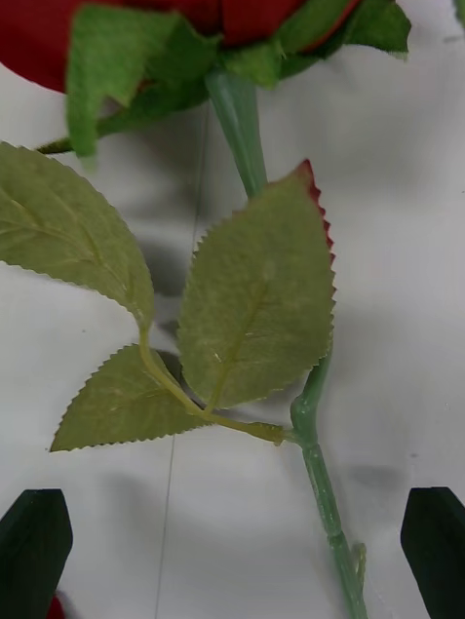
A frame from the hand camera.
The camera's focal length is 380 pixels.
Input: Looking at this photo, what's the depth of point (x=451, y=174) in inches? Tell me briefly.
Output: The camera is separated from point (x=451, y=174) by 3.6 inches.
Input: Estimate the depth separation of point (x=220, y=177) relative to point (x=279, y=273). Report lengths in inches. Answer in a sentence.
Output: The distance from the camera to point (x=220, y=177) minus the distance to point (x=279, y=273) comes out to 1.4 inches.
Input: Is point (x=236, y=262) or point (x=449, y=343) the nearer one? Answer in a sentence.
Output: Of the two, point (x=236, y=262) and point (x=449, y=343), the one nearest the camera is point (x=236, y=262).
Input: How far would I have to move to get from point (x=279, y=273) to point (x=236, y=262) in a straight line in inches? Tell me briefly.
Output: Point (x=279, y=273) and point (x=236, y=262) sit about 0.3 inches from each other.
